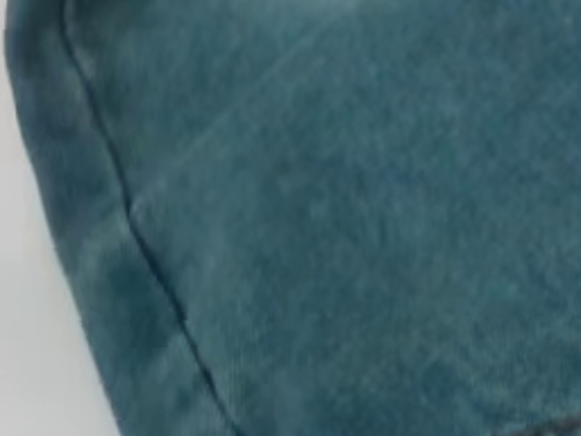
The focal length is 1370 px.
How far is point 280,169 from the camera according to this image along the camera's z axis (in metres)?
0.349

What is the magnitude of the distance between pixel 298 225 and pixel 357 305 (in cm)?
3.0

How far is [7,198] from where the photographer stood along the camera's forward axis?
39.4 centimetres

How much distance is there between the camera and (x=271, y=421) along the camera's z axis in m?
0.312

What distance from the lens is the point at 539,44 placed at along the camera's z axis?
0.333m

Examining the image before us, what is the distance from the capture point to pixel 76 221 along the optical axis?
37.0 cm

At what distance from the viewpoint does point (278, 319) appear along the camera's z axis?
326 millimetres

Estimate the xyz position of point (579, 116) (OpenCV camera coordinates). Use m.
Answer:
(0.067, -0.023, 0.317)

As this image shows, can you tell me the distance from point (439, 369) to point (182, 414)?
64 mm

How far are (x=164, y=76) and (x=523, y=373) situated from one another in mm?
148

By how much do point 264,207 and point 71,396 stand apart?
0.068 m

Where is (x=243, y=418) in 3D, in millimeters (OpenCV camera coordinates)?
(-11, 46, 316)

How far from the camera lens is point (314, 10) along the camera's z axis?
37.3 centimetres

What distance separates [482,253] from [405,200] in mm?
27

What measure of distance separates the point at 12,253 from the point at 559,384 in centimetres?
16.6

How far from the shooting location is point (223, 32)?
384 millimetres

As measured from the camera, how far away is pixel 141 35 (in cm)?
40.0

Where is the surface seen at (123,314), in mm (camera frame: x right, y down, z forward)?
(-42, 24, 347)
